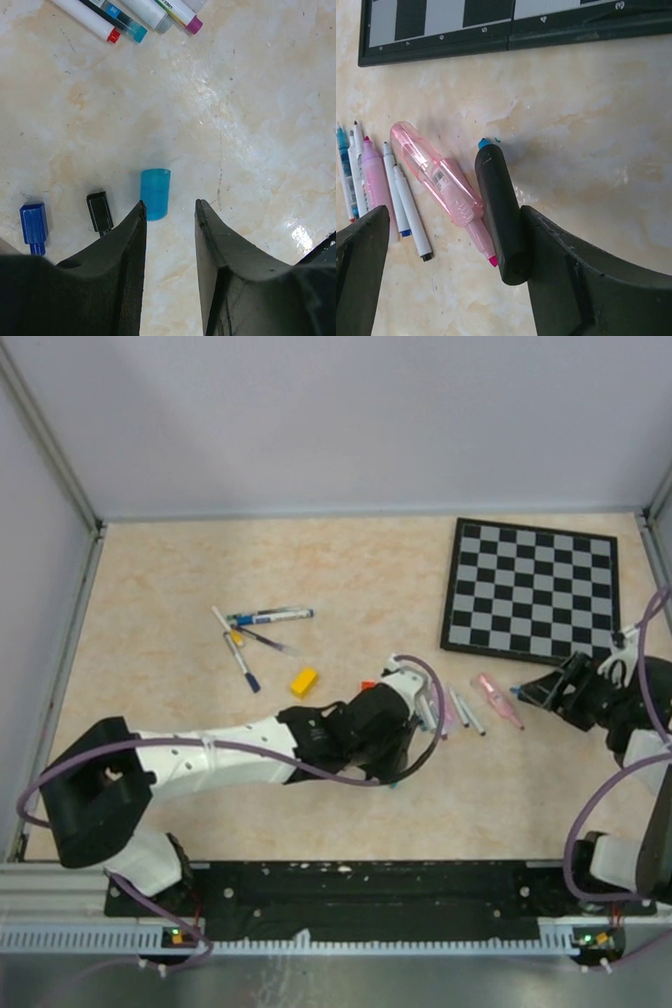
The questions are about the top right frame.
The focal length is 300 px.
**Question:** The black pen seen at (500, 210), left or right of the fingertips, and how much? Give it in mm. No need to be exact.
**Answer:** 22 millimeters right.

**Question:** Fingertips: closer than 100 millimeters to the pink highlighter seen at (442, 178)?
**Answer:** Yes.

